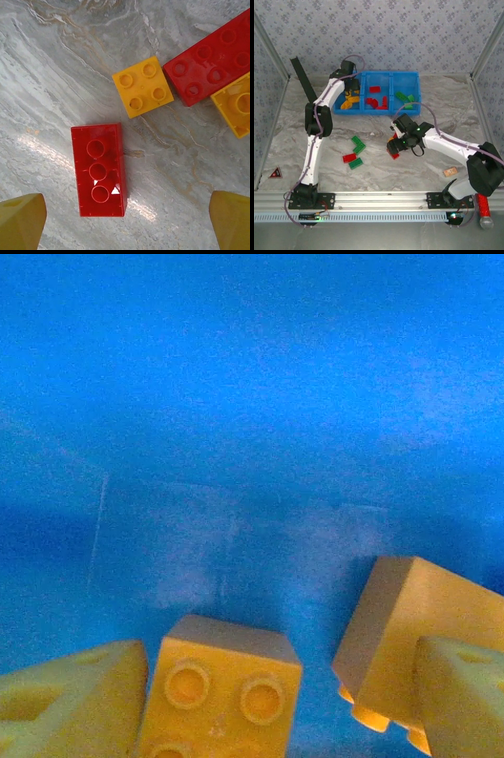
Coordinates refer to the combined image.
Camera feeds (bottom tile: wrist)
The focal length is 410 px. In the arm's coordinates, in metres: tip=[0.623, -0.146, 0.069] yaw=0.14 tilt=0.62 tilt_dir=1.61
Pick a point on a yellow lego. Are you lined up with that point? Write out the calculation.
Yellow lego: at (221, 686)
Spot straight below the gripper: (278, 661)
Gap right in the picture ≈ -0.013 m
Gap up in the picture ≈ -0.004 m
Picture right, in the arm's axes = (cos(yaw), sin(yaw)) = (cos(0.14), sin(0.14)) = (0.990, 0.140)
Picture up, in the arm's axes = (-sin(yaw), cos(yaw)) = (-0.140, 0.990)
Move = gap right × picture right + gap up × picture up = -0.013 × (0.990, 0.140) + (-0.004) × (-0.140, 0.990) = (-0.012, -0.006) m
Goal = tip + move = (0.623, -0.146) + (-0.012, -0.006) = (0.611, -0.152) m
Distance to move = √((-0.012)² + (-0.006)²) = 0.013 m
Lined up (within 0.02 m)? 0.013 < 0.02, so yes
